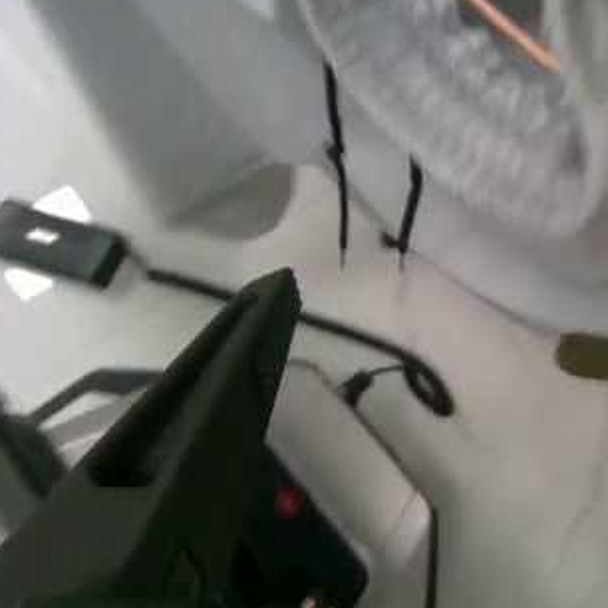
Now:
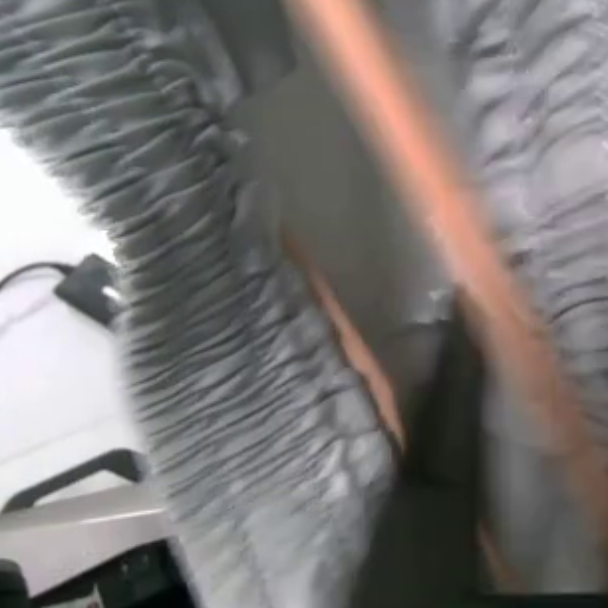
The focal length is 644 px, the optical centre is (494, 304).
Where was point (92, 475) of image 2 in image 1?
[81, 396]
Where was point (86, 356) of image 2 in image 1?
[33, 304]
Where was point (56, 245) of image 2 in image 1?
out of view
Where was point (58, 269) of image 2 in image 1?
out of view
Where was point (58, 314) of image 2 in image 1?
out of view
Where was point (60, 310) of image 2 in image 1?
out of view
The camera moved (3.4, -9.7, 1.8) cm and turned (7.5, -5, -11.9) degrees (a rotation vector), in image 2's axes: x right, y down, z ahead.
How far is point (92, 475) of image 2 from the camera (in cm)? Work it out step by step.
Same point in image 1: (81, 396)
Lens distortion: too large to triangulate
Depth by eye ~ 80.7 cm
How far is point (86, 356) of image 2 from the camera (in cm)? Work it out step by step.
Same point in image 1: (33, 304)
Lens distortion: too large to triangulate
Depth by eye ~ 108.8 cm
